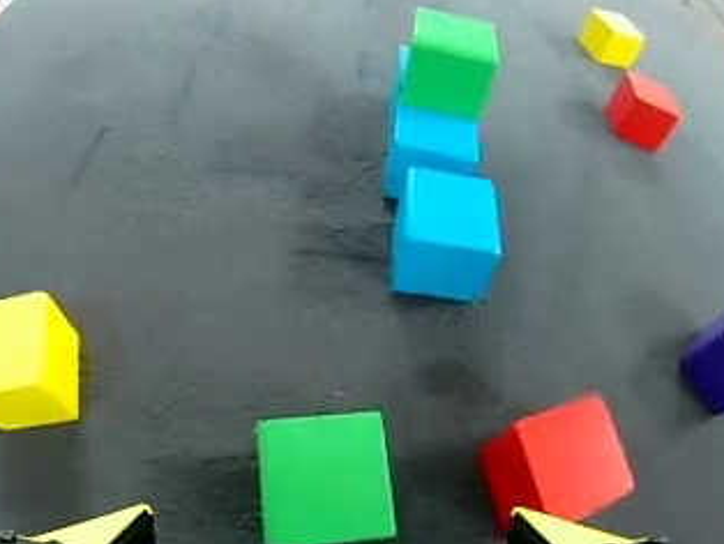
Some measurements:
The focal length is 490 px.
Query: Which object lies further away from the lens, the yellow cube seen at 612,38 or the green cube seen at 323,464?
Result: the yellow cube
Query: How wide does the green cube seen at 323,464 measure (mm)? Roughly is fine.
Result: 30 millimeters
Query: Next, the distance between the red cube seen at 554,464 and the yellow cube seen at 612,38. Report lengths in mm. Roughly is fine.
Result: 290 millimeters
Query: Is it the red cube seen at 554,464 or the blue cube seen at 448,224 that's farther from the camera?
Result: the blue cube
